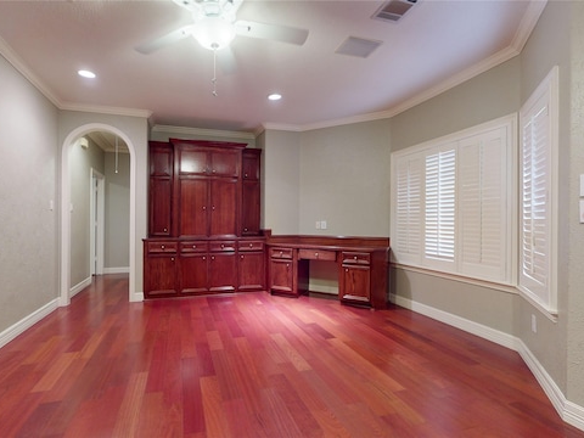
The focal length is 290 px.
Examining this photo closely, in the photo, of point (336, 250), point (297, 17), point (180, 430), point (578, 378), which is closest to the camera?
point (180, 430)

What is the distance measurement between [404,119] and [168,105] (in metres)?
3.17

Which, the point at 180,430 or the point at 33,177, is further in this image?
the point at 33,177

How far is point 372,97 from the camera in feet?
12.7

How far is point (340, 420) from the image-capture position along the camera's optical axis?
5.67ft

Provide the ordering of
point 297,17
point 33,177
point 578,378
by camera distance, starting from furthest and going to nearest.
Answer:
1. point 33,177
2. point 297,17
3. point 578,378

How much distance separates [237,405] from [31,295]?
2.77m

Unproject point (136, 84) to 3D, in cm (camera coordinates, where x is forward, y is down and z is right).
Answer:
(314, -152, -177)

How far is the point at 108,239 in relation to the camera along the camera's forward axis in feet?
19.5

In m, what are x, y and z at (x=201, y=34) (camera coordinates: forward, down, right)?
(1.86, -1.20, -0.60)

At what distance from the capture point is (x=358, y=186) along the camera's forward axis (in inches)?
181

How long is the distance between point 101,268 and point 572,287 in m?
6.93

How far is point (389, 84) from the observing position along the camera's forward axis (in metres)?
3.52

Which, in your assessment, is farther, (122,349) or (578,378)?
(122,349)

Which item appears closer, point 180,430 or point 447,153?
point 180,430

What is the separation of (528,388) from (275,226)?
11.1 ft

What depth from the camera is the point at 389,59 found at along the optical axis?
9.67ft

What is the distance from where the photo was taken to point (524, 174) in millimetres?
2726

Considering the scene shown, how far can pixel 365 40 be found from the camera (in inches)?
103

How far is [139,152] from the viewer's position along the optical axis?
393 cm

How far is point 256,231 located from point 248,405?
330 centimetres

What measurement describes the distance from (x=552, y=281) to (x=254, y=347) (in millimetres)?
2206

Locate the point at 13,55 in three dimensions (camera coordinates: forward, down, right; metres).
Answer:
(2.42, -1.51, -2.57)
